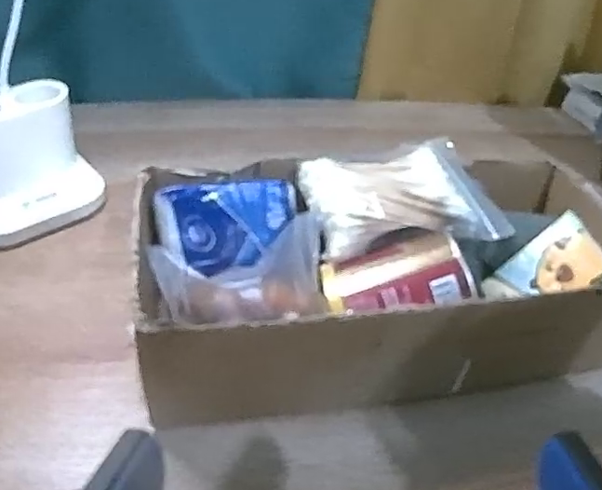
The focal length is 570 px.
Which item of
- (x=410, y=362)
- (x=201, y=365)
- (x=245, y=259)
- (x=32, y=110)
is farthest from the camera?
(x=32, y=110)

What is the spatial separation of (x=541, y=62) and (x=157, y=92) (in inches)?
16.67

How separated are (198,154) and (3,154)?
0.16m

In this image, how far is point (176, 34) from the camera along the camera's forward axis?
0.51 m

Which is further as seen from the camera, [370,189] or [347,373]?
[370,189]

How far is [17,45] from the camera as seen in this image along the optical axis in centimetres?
47.6

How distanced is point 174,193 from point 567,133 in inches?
18.13

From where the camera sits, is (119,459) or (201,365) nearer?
(119,459)

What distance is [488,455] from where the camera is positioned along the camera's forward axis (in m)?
0.24

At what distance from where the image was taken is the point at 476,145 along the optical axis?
0.52 meters

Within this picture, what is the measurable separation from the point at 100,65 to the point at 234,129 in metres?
0.15

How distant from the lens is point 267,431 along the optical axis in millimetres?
246

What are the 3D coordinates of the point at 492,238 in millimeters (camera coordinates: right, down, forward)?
(90, -4, 259)

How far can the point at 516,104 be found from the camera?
62.6cm

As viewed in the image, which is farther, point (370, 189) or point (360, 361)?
point (370, 189)

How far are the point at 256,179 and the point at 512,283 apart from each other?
0.14 meters

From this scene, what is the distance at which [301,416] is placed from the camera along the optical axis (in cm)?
25.4

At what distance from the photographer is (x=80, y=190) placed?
1.235ft

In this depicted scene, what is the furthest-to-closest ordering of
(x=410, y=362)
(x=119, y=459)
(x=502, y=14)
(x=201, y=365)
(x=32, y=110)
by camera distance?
(x=502, y=14), (x=32, y=110), (x=410, y=362), (x=201, y=365), (x=119, y=459)

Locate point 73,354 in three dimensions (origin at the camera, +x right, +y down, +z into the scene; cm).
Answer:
(-11.8, 5.4, 27.3)

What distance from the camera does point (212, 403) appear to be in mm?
233

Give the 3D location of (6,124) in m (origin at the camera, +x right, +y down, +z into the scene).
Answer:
(-0.195, -0.083, 0.338)

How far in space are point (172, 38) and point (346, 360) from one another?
15.52 inches
